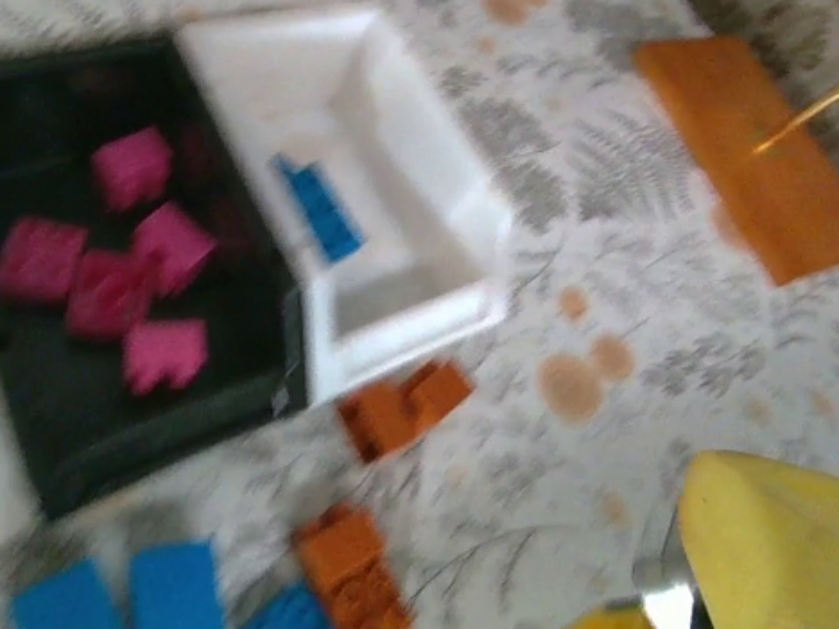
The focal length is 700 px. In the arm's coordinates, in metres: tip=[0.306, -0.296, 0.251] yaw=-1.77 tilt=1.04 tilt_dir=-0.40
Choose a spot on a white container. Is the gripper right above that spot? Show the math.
White container: at (321, 86)
Where the gripper would land: (152, 607)
Error right in the picture ~ 0.066 m
Error up in the picture ~ 0.275 m
Picture right, in the arm's axes = (cos(yaw), sin(yaw)) = (cos(-1.77), sin(-1.77)) = (-0.198, -0.980)
Picture up, in the arm's axes = (-sin(yaw), cos(yaw)) = (0.980, -0.198)
Move = error right * picture right + error up * picture up = 0.066 * (-0.198, -0.980) + 0.275 * (0.980, -0.198) = (0.256, -0.119) m
Target = tip + move = (0.306, -0.296) + (0.256, -0.119) = (0.562, -0.415) m
Distance to move = sqrt(0.256**2 + (-0.119)**2) = 0.282 m
Lined up (within 0.02 m)? 0.282 >= 0.02, so no
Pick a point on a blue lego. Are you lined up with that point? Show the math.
Blue lego: at (178, 615)
Where the gripper would land: (152, 607)
Error right in the picture ~ 0.010 m
Error up in the picture ~ -0.002 m
Picture right, in the arm's axes = (cos(yaw), sin(yaw)) = (cos(-1.77), sin(-1.77)) = (-0.198, -0.980)
Picture up, in the arm's axes = (-sin(yaw), cos(yaw)) = (0.980, -0.198)
Move = error right * picture right + error up * picture up = 0.010 * (-0.198, -0.980) + (-0.002) * (0.980, -0.198) = (-0.004, -0.009) m
Target = tip + move = (0.306, -0.296) + (-0.004, -0.009) = (0.302, -0.305) m
Distance to move = sqrt((-0.004)**2 + (-0.009)**2) = 0.010 m
Lined up (within 0.02 m)? 0.010 < 0.02, so yes
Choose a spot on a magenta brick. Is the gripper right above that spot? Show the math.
Magenta brick: at (43, 248)
Where the gripper would land: (152, 607)
Error right in the picture ~ -0.066 m
Error up in the picture ~ 0.143 m
Picture right, in the arm's axes = (cos(yaw), sin(yaw)) = (cos(-1.77), sin(-1.77)) = (-0.198, -0.980)
Picture up, in the arm's axes = (-sin(yaw), cos(yaw)) = (0.980, -0.198)
Move = error right * picture right + error up * picture up = -0.066 * (-0.198, -0.980) + 0.143 * (0.980, -0.198) = (0.153, 0.036) m
Target = tip + move = (0.306, -0.296) + (0.153, 0.036) = (0.459, -0.260) m
Distance to move = sqrt(0.153**2 + 0.036**2) = 0.157 m
Lined up (within 0.02 m)? 0.157 >= 0.02, so no
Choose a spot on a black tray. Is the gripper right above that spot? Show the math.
Black tray: at (15, 126)
Where the gripper would land: (152, 607)
Error right in the picture ~ -0.088 m
Error up in the picture ~ 0.192 m
Picture right, in the arm's axes = (cos(yaw), sin(yaw)) = (cos(-1.77), sin(-1.77)) = (-0.198, -0.980)
Picture up, in the arm's axes = (-sin(yaw), cos(yaw)) = (0.980, -0.198)
Move = error right * picture right + error up * picture up = -0.088 * (-0.198, -0.980) + 0.192 * (0.980, -0.198) = (0.206, 0.048) m
Target = tip + move = (0.306, -0.296) + (0.206, 0.048) = (0.512, -0.248) m
Distance to move = sqrt(0.206**2 + 0.048**2) = 0.212 m
Lined up (within 0.02 m)? 0.212 >= 0.02, so no
